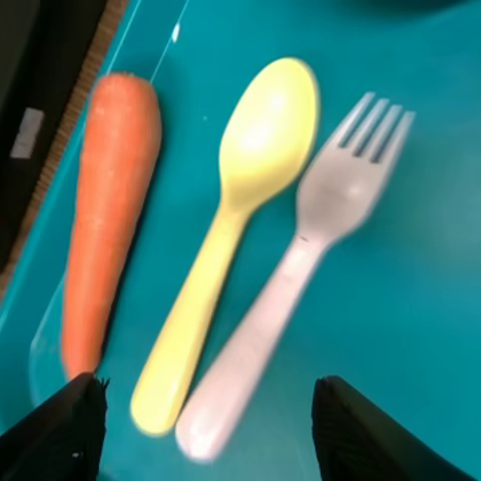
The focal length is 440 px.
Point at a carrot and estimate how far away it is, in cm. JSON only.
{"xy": [120, 151], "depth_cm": 16.5}
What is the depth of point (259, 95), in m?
0.159
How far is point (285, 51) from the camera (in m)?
0.167
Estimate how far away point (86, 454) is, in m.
0.084
